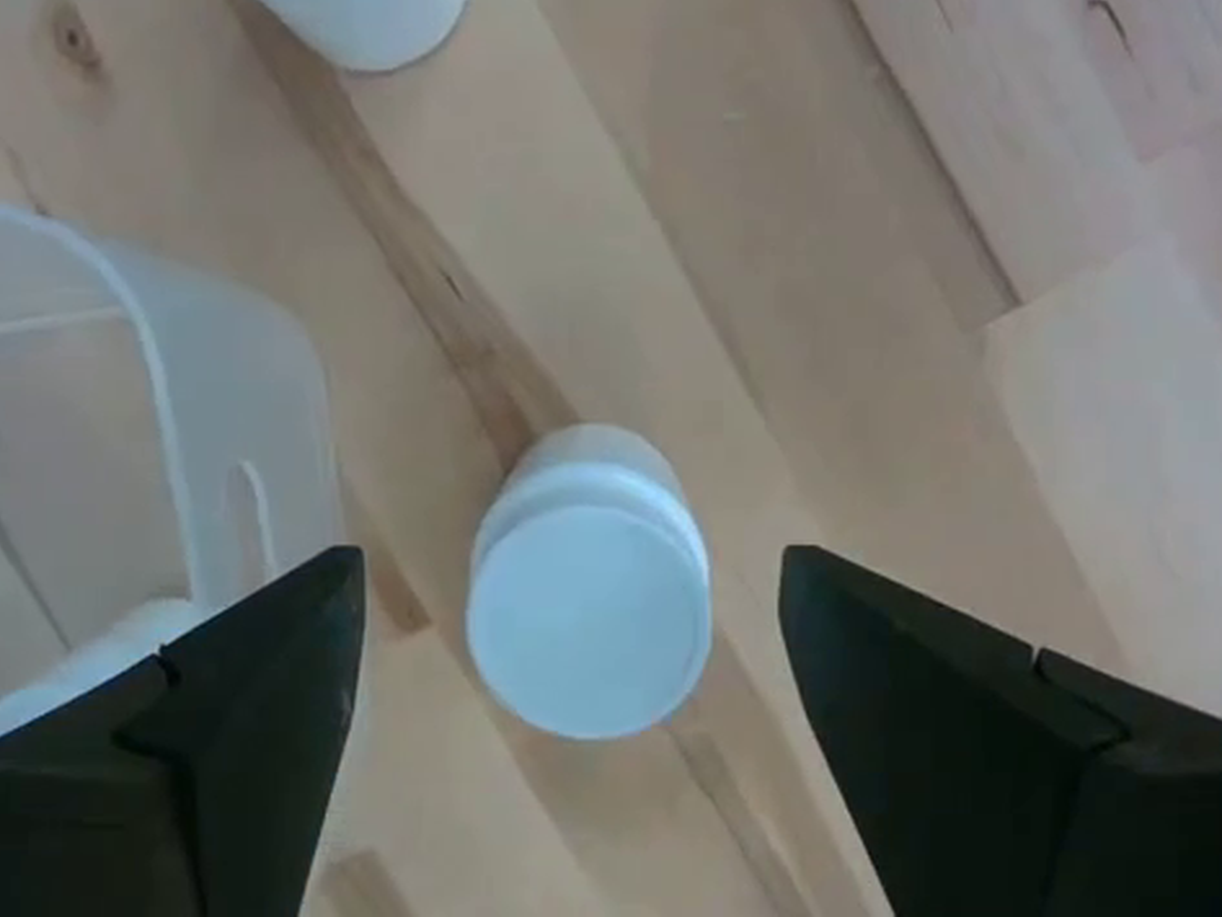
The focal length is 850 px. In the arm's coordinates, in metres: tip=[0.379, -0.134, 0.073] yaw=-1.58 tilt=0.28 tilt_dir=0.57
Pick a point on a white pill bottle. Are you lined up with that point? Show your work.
White pill bottle: pixel (590, 608)
Spot straight below the gripper: (600, 550)
Error right in the picture ~ -0.002 m
Error up in the picture ~ -0.010 m
Picture right, in the arm's axes = (cos(yaw), sin(yaw)) = (cos(-1.58), sin(-1.58)) = (-0.009, -1.000)
Picture up, in the arm's axes = (-sin(yaw), cos(yaw)) = (1.000, -0.009)
Move = error right * picture right + error up * picture up = -0.002 * (-0.009, -1.000) + (-0.010) * (1.000, -0.009) = (-0.010, 0.002) m
Target = tip + move = (0.379, -0.134) + (-0.010, 0.002) = (0.369, -0.132) m
Length of the move = sqrt((-0.010)**2 + 0.002**2) = 0.010 m
Lined up (within 0.02 m)? 0.010 < 0.02, so yes
